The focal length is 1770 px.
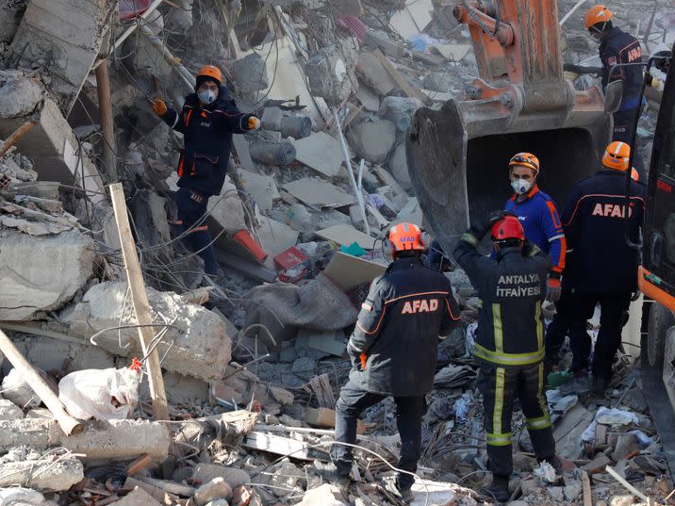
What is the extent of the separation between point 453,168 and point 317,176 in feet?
25.4

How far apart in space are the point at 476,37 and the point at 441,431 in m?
3.97

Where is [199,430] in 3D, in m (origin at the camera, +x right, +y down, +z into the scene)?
(-0.77, 0.99, 9.86)

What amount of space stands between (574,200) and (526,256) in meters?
1.55

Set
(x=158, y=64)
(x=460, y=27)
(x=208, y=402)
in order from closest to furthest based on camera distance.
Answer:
(x=208, y=402), (x=158, y=64), (x=460, y=27)

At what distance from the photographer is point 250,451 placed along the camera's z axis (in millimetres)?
10168

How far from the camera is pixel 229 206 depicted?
16.8 meters

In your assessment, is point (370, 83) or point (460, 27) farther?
point (460, 27)

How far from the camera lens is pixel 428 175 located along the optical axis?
14.9 meters

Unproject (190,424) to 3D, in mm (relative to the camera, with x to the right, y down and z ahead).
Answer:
(-818, 957, 9877)

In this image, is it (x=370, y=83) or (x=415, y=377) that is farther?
(x=370, y=83)

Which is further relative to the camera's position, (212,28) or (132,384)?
(212,28)

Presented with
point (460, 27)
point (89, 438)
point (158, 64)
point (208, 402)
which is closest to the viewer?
point (89, 438)

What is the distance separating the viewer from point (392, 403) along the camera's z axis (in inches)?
519

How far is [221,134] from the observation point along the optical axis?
1554 centimetres

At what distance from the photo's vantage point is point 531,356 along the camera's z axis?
1024 centimetres

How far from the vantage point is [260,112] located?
22.1m

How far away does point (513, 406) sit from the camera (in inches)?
456

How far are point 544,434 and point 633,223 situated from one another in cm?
181

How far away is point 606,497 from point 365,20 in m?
21.0

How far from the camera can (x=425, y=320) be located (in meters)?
9.62

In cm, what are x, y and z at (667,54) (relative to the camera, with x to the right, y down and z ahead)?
(178, -107, 954)

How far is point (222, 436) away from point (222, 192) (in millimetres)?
7773
